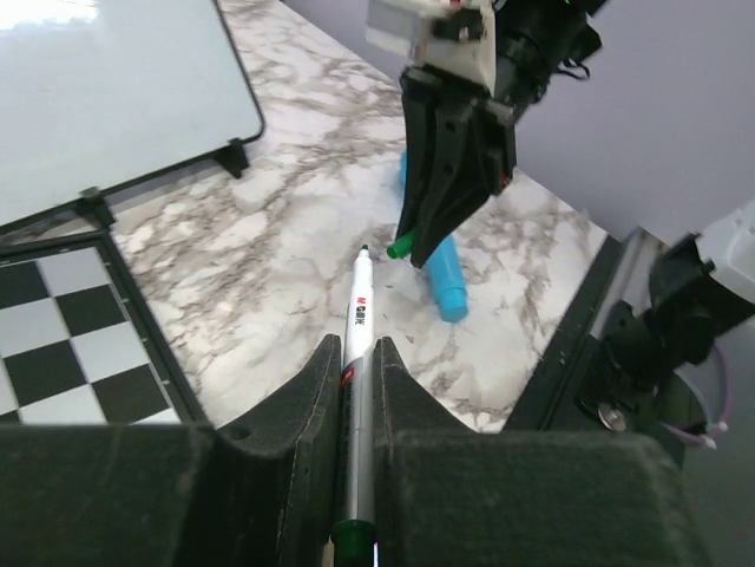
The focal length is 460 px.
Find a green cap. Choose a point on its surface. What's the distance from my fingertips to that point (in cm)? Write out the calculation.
Where the fingertips would meet: pixel (360, 347), depth ≈ 14.9 cm
Green cap: pixel (399, 248), depth ≈ 34.0 cm
Forward = object depth − fingertip depth = 34.0 − 14.9 = 19.1 cm
Right of the fingertips ≈ 2.0 cm
Down from the fingertips ≈ -4.9 cm
Total distance = √(forward² + right² + down²) = √(19.1² + 2.0² + (-4.9)²) = 19.8 cm
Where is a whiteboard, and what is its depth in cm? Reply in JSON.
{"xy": [122, 91], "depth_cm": 37.9}
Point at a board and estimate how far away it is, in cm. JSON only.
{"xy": [83, 353], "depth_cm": 28.7}
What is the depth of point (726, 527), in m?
0.405
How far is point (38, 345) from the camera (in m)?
0.280
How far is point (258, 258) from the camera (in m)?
0.415
